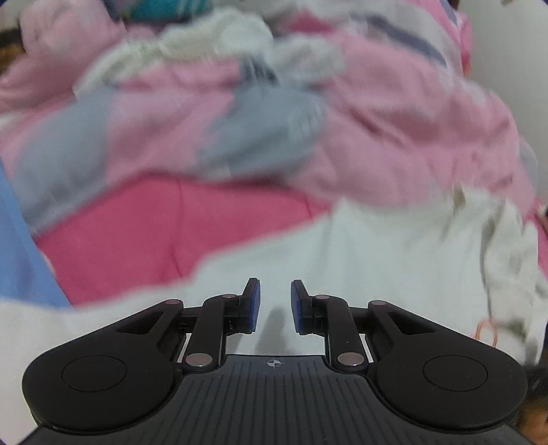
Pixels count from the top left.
I'm checking: the spot at [268, 294] further than 10cm from the camera? -> yes
Depth-wise, the spot at [306, 28] or the spot at [224, 246]: which comes first? -> the spot at [224, 246]
Between the spot at [306, 28] and the spot at [224, 246], how far is it? -> ~41.4cm
Compute the norm of the vector from the spot at [347, 33] to the spot at [268, 294]. -> ~39.5cm
